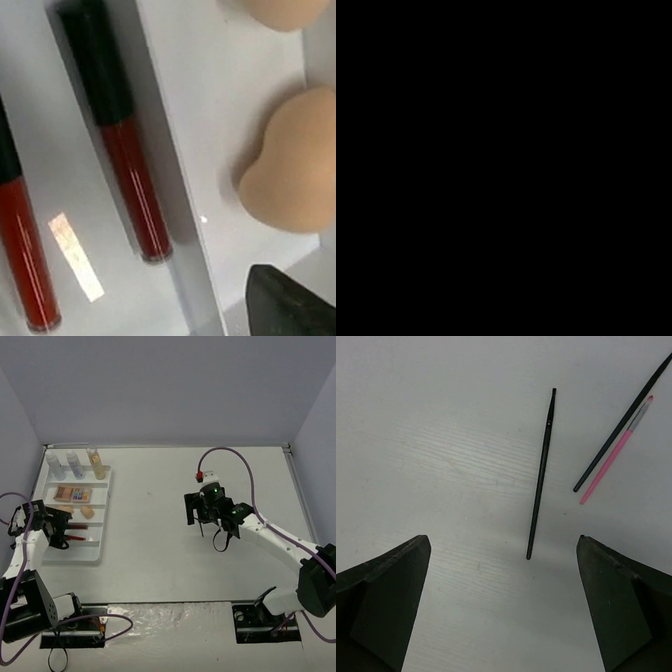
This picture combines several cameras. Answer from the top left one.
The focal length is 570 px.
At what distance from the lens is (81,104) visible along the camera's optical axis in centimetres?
18.5

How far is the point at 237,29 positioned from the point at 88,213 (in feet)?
0.276

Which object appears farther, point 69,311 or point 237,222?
point 237,222

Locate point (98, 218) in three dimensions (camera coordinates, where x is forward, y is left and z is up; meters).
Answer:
(0.208, 0.026, -0.019)

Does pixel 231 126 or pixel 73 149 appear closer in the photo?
pixel 73 149

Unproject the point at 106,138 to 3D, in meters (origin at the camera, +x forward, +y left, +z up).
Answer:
(0.185, 0.020, 0.009)

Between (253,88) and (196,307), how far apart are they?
4.00 inches

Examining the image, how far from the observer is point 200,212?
0.771 feet

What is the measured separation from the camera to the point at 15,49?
166mm

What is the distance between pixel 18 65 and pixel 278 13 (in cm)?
8.3

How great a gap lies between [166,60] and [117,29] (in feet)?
0.107

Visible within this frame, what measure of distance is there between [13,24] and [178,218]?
86 millimetres

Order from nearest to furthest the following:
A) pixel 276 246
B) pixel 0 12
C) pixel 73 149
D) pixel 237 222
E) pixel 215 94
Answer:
1. pixel 0 12
2. pixel 73 149
3. pixel 215 94
4. pixel 237 222
5. pixel 276 246

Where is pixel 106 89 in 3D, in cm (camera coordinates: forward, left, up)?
(17.4, 1.9, 2.3)

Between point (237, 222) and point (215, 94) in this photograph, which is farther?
point (237, 222)

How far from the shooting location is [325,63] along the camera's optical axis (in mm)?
223

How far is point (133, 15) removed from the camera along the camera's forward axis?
0.507 ft

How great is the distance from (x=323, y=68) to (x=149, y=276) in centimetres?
10.7

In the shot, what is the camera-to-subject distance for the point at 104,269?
21.9 centimetres

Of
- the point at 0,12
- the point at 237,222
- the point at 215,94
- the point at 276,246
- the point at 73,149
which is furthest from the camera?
the point at 276,246

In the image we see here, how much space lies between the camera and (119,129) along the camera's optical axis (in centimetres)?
18.2

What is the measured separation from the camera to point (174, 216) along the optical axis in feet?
0.681

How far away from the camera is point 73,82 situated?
180 millimetres
